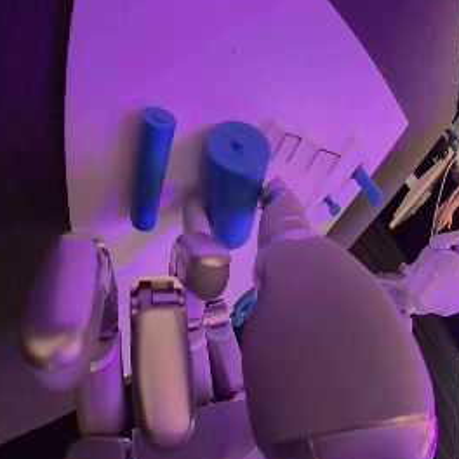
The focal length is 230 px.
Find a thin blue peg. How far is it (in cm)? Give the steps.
Location: (153, 166)
Endpoints: (143, 231), (160, 108)
Size in the image = √((160 − 143)² + (231 − 108)²) = 124 px
Real size ≈ 5.0 cm
Depth = focal length × real size ÷ size in the image = 230 × 5.0 ÷ 124 = 9.3 cm
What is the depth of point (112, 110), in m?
0.075
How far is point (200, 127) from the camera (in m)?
0.108
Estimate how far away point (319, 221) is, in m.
0.304
